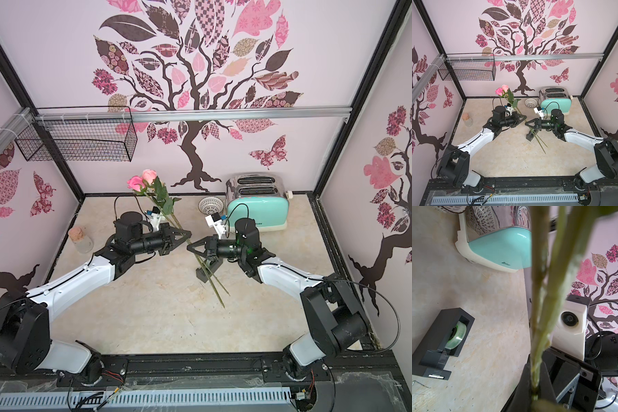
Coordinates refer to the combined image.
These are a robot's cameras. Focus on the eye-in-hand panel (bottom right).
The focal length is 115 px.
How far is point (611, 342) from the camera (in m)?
0.202
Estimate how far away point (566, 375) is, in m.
0.130
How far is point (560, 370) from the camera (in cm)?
13.3
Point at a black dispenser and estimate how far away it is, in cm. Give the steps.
Position in the image: (437, 345)
Edge pixels: (424, 335), (456, 356)
Apparent size = sqrt((456 - 424)^2 + (356 - 335)^2) = 38 px
Actual size ≈ 6.9 cm
Depth = focal length * actual size / apparent size = 115 * 6.9 / 38 = 20.9 cm
